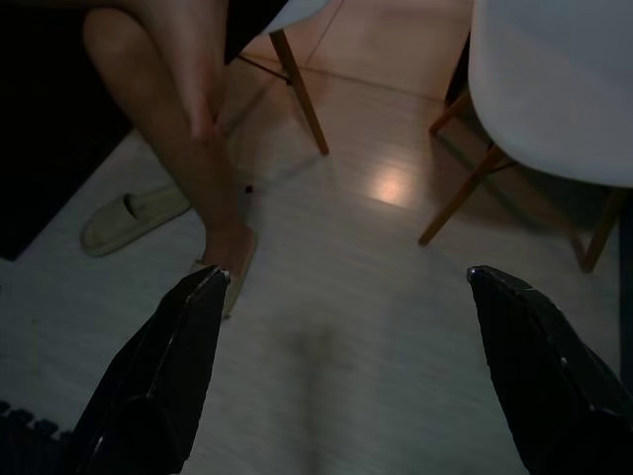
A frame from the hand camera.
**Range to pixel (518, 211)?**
~96.7 cm

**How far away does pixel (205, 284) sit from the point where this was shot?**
~9.5 cm

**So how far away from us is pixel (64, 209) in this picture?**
~96.3 cm

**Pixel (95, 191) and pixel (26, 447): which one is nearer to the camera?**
pixel (26, 447)

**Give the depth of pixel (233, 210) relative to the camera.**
~77.8 cm

